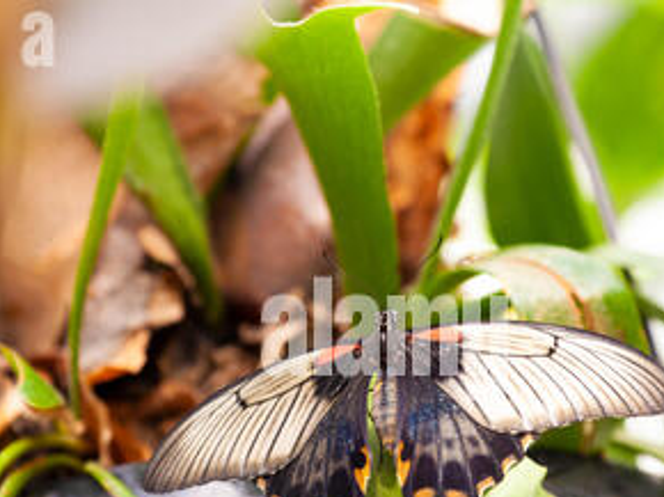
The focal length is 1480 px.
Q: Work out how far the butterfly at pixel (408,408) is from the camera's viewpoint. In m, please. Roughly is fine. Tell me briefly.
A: Depth: 0.33 m.
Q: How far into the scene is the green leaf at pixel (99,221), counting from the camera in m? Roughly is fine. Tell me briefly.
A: Depth: 0.38 m.
